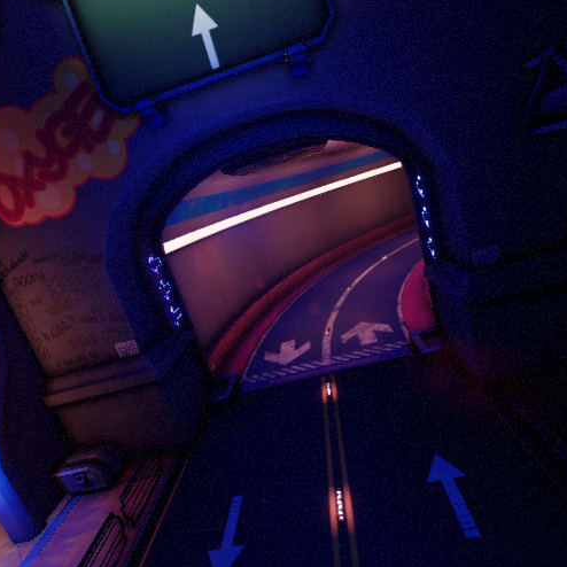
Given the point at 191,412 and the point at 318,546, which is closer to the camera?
the point at 318,546

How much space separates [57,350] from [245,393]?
8850 mm

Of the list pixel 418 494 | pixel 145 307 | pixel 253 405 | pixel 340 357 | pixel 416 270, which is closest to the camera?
pixel 418 494

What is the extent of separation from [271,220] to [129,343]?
22.9 meters

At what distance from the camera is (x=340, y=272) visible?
37.4 meters

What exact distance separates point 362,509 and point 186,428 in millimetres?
8547

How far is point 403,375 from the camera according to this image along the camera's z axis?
16565 millimetres

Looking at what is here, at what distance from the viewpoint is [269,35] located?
37.2 feet

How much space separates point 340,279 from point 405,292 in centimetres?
929

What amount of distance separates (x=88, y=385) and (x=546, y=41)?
20172 mm

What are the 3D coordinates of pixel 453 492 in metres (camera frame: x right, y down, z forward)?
(4.85, 5.98, 10.27)

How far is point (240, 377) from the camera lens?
21.1 metres

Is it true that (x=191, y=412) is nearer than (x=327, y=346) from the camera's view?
Yes

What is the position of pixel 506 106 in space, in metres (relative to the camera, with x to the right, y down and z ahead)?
(7.17, -5.67, 11.97)

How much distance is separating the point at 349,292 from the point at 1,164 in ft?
77.7

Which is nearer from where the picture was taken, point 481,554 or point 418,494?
point 481,554

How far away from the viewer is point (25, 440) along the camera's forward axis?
45.8 ft

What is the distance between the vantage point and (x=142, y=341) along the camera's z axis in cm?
1537

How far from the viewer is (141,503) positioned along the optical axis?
1324 cm

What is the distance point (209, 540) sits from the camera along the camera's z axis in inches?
437

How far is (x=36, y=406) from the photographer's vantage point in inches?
584

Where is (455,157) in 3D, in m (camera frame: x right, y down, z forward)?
(5.77, -4.19, 12.47)

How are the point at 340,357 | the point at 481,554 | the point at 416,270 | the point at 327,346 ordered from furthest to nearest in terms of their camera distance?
the point at 416,270 → the point at 327,346 → the point at 340,357 → the point at 481,554
